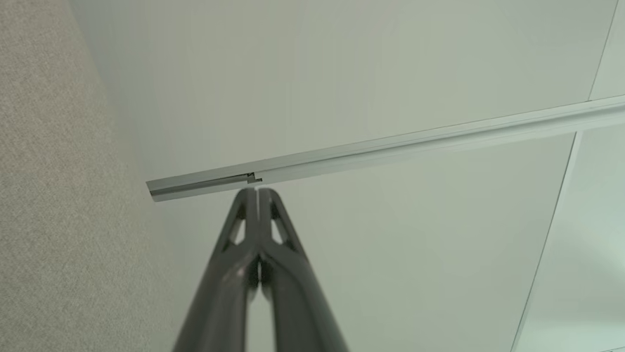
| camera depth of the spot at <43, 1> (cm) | 22 |
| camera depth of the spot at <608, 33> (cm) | 53 |
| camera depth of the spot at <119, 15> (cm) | 42 |
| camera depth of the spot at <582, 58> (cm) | 54 |
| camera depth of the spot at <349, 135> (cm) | 56 |
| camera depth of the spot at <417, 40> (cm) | 49 |
